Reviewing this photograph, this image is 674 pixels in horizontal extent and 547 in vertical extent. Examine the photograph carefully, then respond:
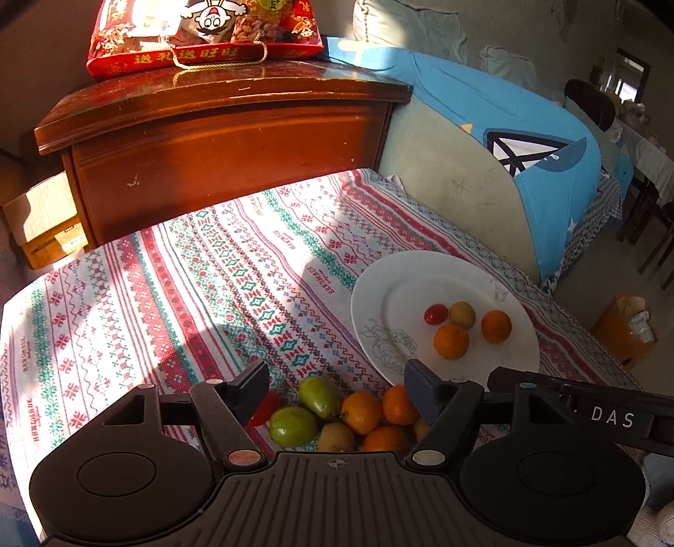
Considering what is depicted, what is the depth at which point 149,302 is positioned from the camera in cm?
25.5

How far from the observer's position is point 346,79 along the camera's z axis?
327mm

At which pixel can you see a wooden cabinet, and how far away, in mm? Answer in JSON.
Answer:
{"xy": [227, 139], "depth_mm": 310}

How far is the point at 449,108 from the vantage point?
0.363 m

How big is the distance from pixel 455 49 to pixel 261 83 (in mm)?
770

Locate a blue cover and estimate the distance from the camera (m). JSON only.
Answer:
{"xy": [538, 168], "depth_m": 0.303}

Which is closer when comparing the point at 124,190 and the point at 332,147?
the point at 124,190

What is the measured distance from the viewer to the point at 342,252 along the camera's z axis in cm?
34.6

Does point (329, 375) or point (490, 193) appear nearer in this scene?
point (329, 375)

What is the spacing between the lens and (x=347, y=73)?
14.84 inches

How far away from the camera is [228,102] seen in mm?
266

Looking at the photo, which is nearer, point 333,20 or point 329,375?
point 329,375

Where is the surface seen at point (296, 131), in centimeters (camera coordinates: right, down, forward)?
(-5.2, -20.1, 36.0)

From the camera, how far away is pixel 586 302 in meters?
0.904

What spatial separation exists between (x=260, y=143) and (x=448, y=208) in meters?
0.280

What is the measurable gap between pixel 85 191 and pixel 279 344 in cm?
26.2

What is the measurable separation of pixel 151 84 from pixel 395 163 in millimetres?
385

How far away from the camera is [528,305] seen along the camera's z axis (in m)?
0.331

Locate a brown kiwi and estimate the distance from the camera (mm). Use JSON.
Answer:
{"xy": [462, 314], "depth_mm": 282}

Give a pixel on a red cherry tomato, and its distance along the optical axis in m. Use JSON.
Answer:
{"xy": [436, 314], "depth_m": 0.285}

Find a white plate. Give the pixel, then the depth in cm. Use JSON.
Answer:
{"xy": [421, 284], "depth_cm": 32.9}
